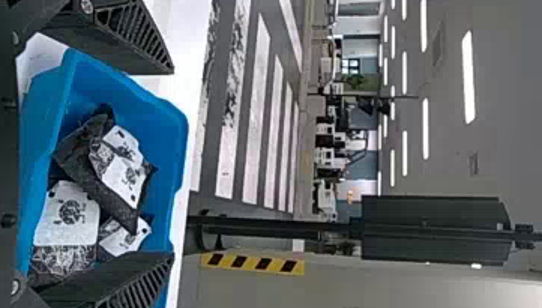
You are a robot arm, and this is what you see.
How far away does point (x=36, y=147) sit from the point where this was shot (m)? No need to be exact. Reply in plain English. Estimated at 0.3 m.
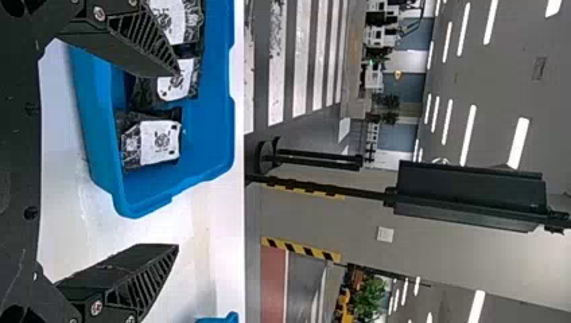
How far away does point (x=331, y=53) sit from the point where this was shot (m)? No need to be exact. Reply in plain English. Estimated at 5.0 m.
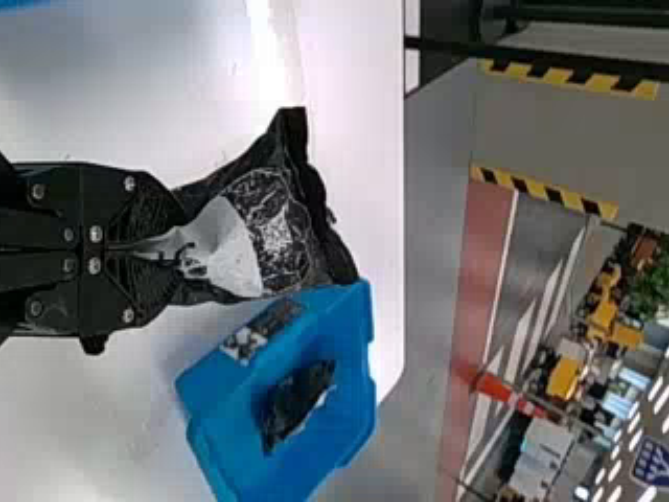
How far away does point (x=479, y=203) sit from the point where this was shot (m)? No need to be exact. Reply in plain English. Estimated at 3.1 m.
